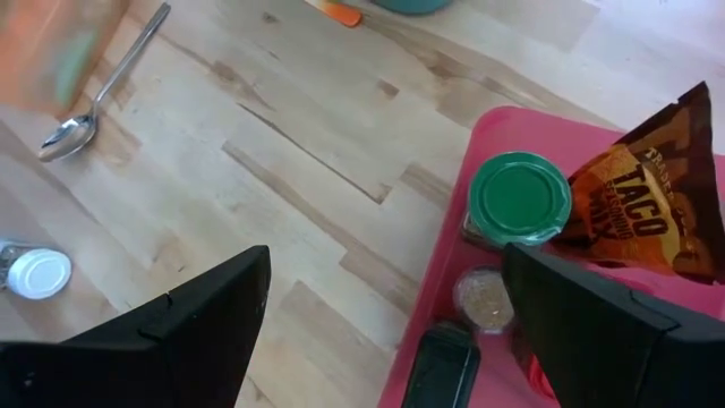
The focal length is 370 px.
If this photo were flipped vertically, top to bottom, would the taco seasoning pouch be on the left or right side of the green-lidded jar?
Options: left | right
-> right
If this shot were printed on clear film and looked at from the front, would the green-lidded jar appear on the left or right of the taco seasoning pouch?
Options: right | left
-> left
